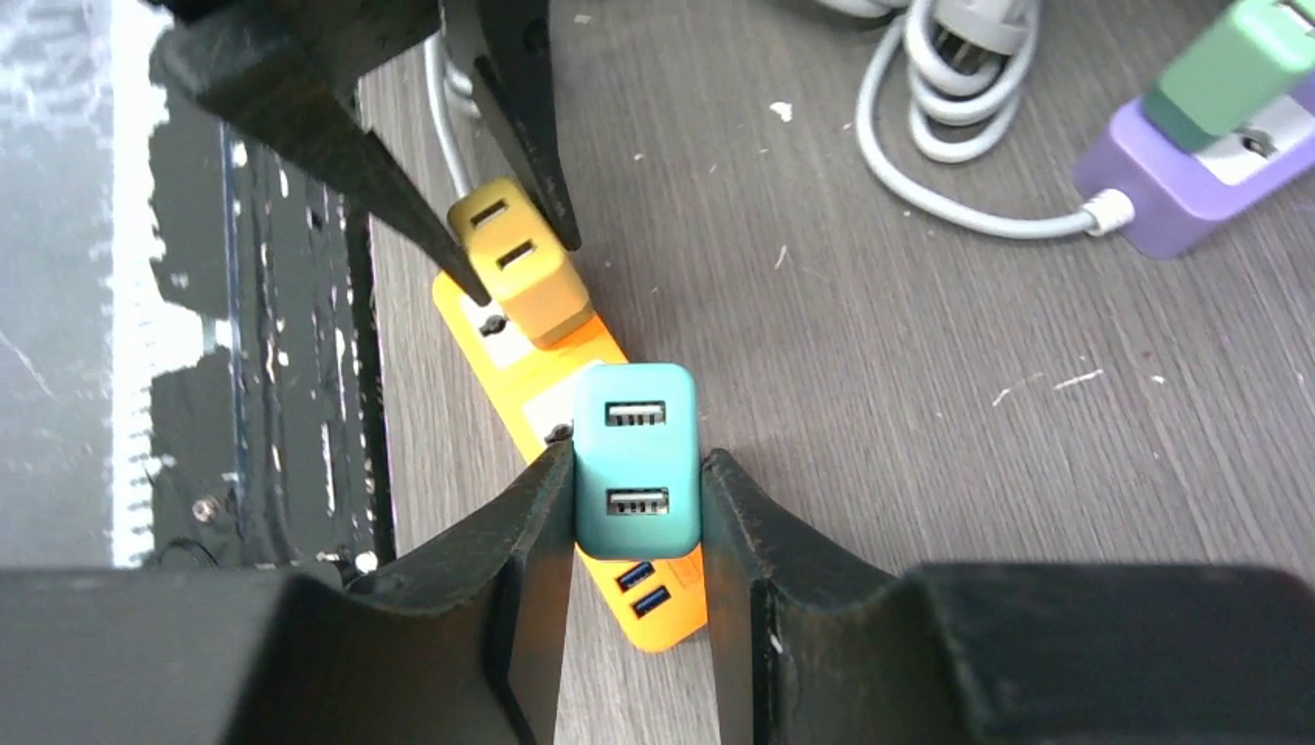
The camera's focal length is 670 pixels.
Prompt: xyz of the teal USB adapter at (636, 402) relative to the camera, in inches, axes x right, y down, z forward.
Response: (-0.1, 0.2, 5.4)

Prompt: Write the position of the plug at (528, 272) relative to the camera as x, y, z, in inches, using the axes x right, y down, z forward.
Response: (-1.4, -1.3, 7.9)

